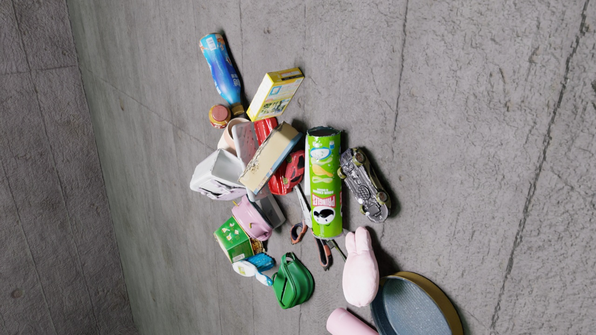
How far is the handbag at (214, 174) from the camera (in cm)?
118.3
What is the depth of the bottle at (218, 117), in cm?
114.6
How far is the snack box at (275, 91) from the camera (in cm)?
95.3
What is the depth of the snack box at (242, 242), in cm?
124.7
